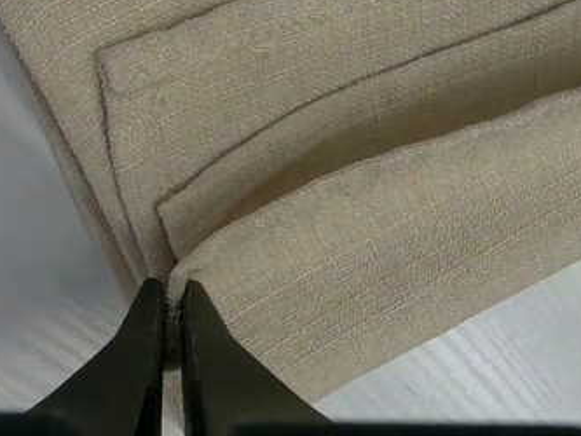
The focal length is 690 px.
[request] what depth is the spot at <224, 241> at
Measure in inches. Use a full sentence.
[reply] The camera sees the spot at <224, 241> at a depth of 6.1in.
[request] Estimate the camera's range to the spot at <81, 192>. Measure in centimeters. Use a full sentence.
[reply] The spot at <81, 192> sits 14.7cm from the camera.
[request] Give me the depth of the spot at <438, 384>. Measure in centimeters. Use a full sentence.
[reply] The estimated depth of the spot at <438, 384> from the camera is 20.3cm.
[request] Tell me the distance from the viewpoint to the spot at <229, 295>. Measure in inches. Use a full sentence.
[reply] The spot at <229, 295> sits 6.2in from the camera.
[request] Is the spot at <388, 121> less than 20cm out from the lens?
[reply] Yes.
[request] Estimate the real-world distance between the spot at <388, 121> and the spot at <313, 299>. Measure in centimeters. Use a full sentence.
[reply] The spot at <388, 121> and the spot at <313, 299> are 4.5cm apart.
